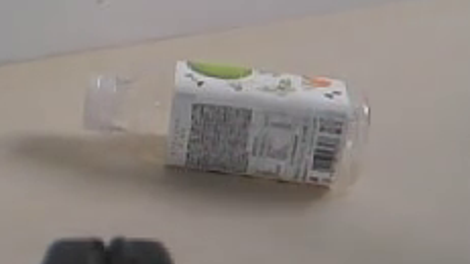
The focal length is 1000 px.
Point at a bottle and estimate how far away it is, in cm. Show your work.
Position in the image: (224, 120)
Opposite edges: (86, 100), (365, 137)
Span in pixels = √((365 - 86)² + (137 - 100)²) = 281 px
True span ≈ 18.0 cm
Distance from the camera = focal length × true span / span in pixels = 1000 × 18.0 / 281 = 64.1 cm
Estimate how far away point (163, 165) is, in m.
0.654
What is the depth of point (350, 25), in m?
0.933
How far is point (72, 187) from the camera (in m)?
0.617
